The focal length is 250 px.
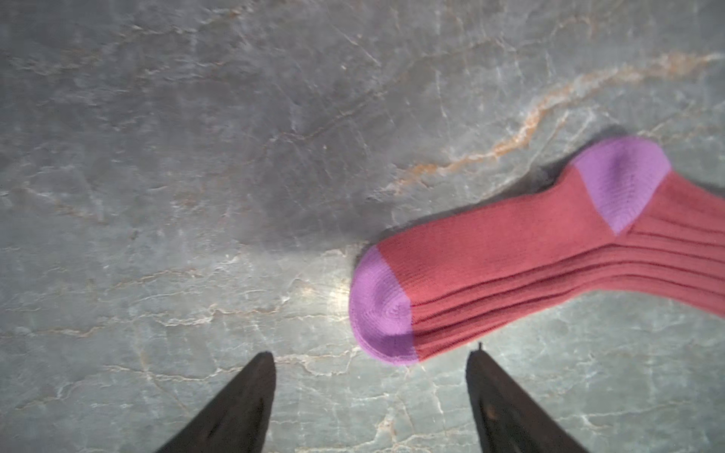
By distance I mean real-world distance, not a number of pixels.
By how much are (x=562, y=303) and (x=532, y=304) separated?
0.028 meters

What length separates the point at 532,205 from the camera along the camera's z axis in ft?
0.448

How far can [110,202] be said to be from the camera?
0.150m

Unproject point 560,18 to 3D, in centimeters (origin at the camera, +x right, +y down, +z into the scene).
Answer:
(9.7, -9.6, 12.7)

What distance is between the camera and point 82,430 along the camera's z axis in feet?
0.603

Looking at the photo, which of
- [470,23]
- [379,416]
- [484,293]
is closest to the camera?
[470,23]

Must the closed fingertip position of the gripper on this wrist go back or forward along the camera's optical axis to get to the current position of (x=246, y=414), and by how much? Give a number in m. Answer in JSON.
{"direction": "back", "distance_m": 0.021}

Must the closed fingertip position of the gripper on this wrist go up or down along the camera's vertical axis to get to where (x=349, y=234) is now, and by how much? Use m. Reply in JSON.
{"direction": "up", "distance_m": 0.044}

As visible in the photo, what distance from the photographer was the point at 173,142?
14.2cm

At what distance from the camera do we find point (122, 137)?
0.466 ft

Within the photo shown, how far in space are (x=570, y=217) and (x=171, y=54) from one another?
228mm

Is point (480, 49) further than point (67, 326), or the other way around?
point (67, 326)

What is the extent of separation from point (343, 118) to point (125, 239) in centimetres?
14.9

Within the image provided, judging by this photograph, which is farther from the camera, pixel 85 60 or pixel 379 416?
pixel 379 416

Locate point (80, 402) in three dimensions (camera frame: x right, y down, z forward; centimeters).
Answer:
(-20.1, 11.8, 17.9)

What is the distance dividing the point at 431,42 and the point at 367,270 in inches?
4.64

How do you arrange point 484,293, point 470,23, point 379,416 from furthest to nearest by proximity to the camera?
point 379,416
point 484,293
point 470,23

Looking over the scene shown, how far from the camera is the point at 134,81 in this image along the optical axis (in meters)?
0.136

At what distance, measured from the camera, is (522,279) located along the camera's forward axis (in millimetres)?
146

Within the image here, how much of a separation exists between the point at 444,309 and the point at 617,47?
6.17 inches

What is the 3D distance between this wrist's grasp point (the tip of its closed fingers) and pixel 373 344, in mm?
60

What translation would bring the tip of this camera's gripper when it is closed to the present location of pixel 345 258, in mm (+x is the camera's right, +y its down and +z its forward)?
(-12, -31, 59)

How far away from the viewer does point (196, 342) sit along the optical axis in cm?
16.8

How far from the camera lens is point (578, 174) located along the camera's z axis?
0.135 meters

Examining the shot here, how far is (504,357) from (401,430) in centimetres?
8.5

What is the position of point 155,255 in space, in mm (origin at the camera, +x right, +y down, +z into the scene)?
(-129, 19, 156)

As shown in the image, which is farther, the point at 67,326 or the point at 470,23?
the point at 67,326
